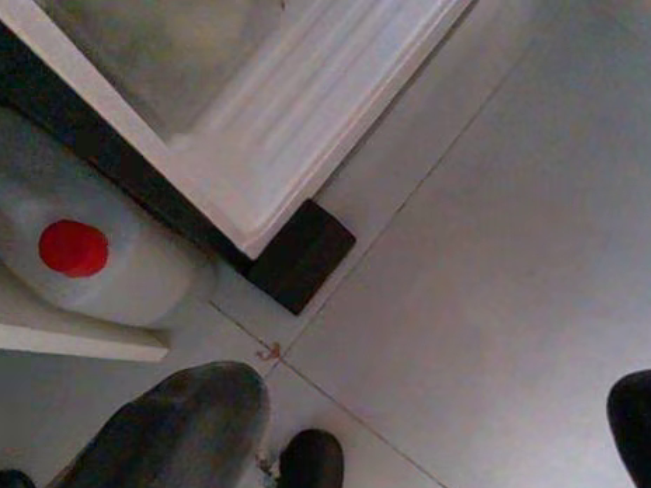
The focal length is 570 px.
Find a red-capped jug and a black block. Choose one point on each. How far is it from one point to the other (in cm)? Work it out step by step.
Red-capped jug: pixel (75, 251), depth ~ 41.6 cm
Black block: pixel (302, 254), depth ~ 63.6 cm
Gap across the image ~ 13.6 cm
Depth gap = 63.6 - 41.6 = 22.0 cm
Straight-line distance = sqrt(gap across the image**2 + depth gap**2) = sqrt(13.6**2 + 22.0**2) = 25.9 cm
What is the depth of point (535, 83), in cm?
69.6
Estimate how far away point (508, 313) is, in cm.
65.9
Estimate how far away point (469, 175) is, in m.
0.679
